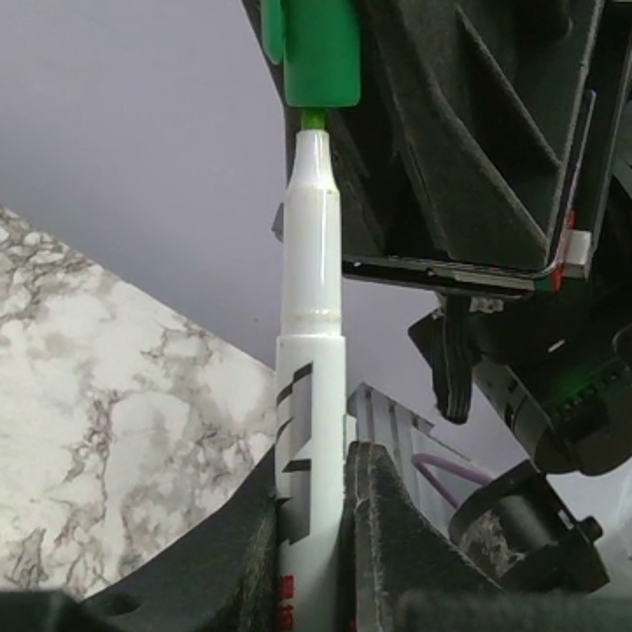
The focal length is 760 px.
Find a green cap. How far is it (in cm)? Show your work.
Position in the image: (308, 18)
Edges: (261, 22), (355, 20)
Apparent span = sqrt((355 - 261)^2 + (22 - 20)^2) = 94 px
Real span ≈ 1.3 cm
Depth = focal length * real span / apparent span = 760 * 1.3 / 94 = 10.5 cm
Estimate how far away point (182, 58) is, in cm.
60.6
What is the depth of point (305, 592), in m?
0.103
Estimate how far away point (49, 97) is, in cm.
61.5
